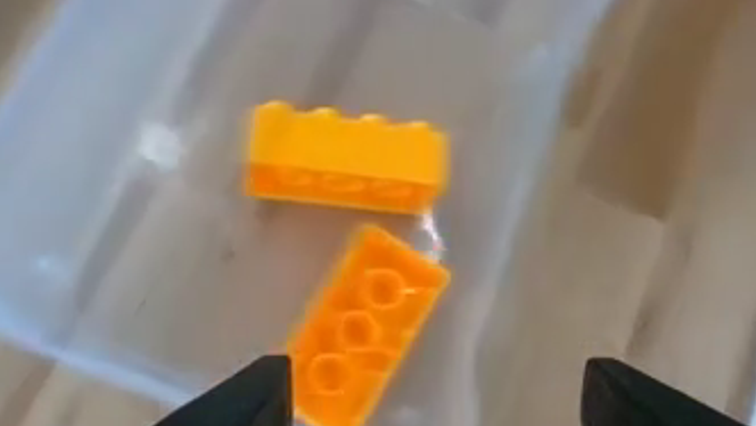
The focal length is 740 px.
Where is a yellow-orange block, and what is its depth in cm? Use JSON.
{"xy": [365, 165], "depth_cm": 24.3}
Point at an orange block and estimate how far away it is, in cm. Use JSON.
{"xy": [370, 308], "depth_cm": 23.8}
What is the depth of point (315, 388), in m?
0.23
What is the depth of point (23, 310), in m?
0.25
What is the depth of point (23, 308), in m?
0.25
